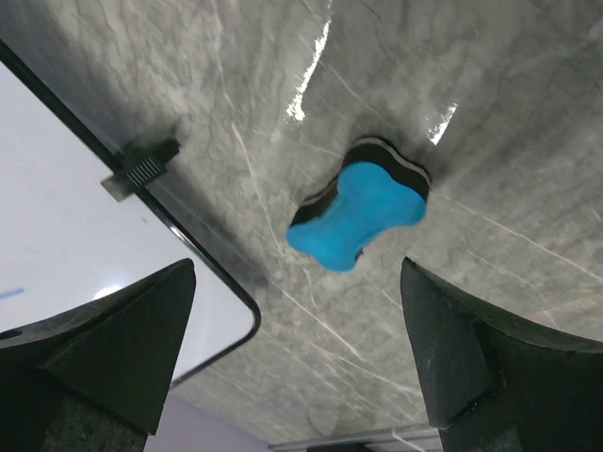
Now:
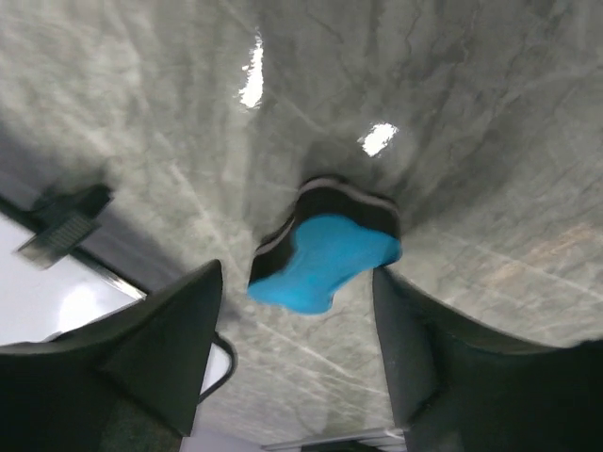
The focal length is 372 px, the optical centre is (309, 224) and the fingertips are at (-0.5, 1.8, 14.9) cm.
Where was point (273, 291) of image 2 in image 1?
[309, 237]
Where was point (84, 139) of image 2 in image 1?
[165, 98]
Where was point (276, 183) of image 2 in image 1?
[316, 144]
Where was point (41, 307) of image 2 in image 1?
[110, 237]
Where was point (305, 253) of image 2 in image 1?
[344, 198]
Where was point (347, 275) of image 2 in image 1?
[374, 230]
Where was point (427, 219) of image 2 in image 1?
[441, 187]
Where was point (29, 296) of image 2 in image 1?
[102, 225]
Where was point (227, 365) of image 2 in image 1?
[250, 324]
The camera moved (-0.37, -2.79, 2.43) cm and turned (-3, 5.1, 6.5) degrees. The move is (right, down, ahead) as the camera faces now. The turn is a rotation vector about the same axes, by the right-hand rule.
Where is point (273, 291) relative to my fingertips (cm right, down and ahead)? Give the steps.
Match in image 1: (309, 237)
Lens distortion: small
Corrected for the turn = (309, 237) rotated by (3, -5.1, -6.5) degrees = (276, 219)
Shift in y = 219 - 291 = -72 px
Pixels from centre = 219 - 224 = -5 px
Depth = (focal length × move down - pixels from centre × move ahead) / shift = (372 × (-2.79) - (-5) × 2.43) / (-72) = (-1037.88 - (-12.15)) / (-72) = -1025.73 / (-72) = 14.2 cm
Right of the camera = (x - centre x) × depth / focal length = (273 - 309) × 14.2 / 372 = -1.4 cm
Down from the camera = (y - centre y) × depth / focal length = (291 - 224) × 14.2 / 372 = 2.6 cm
Offset = (right, down, depth) - fingertips = (-1.4, 2.6, 14.2) - (-0.5, 1.8, 14.9) = (-0.9, 0.8, -0.7) cm
Would closing now pinch that exact spot? yes
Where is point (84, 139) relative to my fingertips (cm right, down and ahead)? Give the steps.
Match in image 1: (165, 98)
Lens distortion: small
Corrected for the turn = (165, 98) rotated by (3, -5.1, -6.5) degrees = (107, 90)
Shift in y = 90 - 139 = -49 px
Pixels from centre = 90 - 224 = -134 px
Depth = (focal length × move down - pixels from centre × move ahead) / shift = (372 × (-2.79) - (-134) × 2.43) / (-49) = (-1037.88 - (-325.62)) / (-49) = -712.26 / (-49) = 14.5 cm
Right of the camera = (x - centre x) × depth / focal length = (84 - 309) × 14.5 / 372 = -8.8 cm
Down from the camera = (y - centre y) × depth / focal length = (139 - 224) × 14.5 / 372 = -3.3 cm
Offset = (right, down, depth) - fingertips = (-8.8, -3.3, 14.5) - (-0.5, 1.8, 14.9) = (-8.3, -5.1, -0.4) cm
Would closing now pinch that exact spot? no
